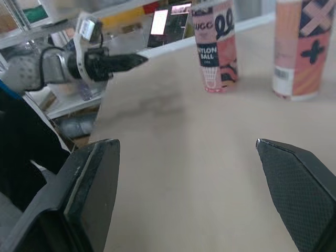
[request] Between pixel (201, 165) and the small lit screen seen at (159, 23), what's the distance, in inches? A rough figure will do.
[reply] 34 in
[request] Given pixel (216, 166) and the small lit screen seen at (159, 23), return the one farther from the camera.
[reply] the small lit screen seen at (159, 23)
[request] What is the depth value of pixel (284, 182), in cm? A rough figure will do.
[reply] 8 cm
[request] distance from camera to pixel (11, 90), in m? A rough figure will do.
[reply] 0.38 m
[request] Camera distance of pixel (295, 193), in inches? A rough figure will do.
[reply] 3 in
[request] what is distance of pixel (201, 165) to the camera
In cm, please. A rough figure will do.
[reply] 24 cm
